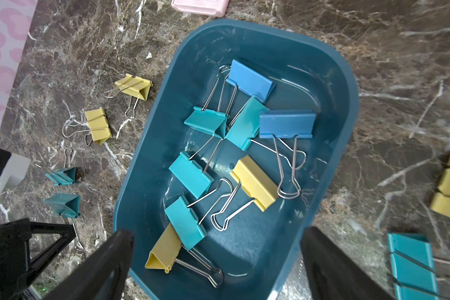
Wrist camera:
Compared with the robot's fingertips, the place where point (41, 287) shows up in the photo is lower.
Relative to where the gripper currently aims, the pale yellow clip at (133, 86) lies 117 mm to the left and 13 mm up.
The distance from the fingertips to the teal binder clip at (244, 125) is 132 mm.
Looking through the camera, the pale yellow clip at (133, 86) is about 280 mm away.
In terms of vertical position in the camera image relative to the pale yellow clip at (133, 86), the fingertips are further down.
